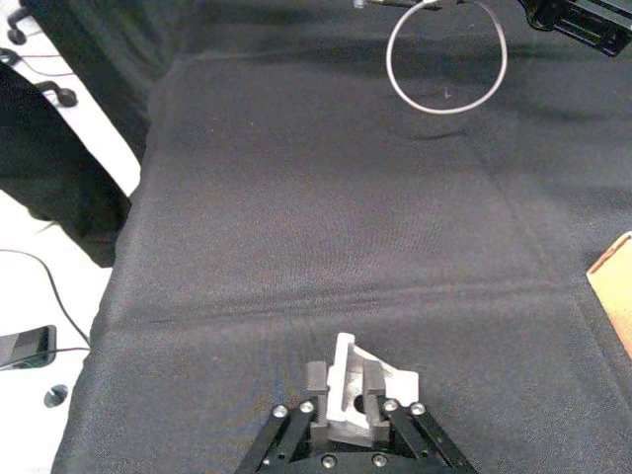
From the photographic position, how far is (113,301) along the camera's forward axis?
22.1 cm

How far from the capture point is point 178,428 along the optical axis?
7.15 inches

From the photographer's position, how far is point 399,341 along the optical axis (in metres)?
0.20

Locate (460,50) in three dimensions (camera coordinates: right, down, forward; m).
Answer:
(0.137, -0.176, 0.363)

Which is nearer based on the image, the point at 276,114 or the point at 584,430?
the point at 584,430

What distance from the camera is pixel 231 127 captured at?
12.16 inches

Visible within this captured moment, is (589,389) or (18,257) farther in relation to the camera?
(18,257)

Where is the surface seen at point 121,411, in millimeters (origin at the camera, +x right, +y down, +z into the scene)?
(-93, 84, 186)

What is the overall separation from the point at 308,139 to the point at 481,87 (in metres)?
0.16

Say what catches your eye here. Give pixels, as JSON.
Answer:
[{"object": "thin dark cable", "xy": [61, 306]}]

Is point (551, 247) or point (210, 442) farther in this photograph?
point (551, 247)

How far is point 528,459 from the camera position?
17.0 centimetres

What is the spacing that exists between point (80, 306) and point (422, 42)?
0.82 meters

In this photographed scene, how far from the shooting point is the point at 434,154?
0.932 feet

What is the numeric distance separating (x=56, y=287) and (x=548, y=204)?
94.1 cm

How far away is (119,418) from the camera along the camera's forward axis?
0.18 meters

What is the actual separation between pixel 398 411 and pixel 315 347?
78 millimetres

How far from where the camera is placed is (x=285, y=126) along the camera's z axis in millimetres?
307
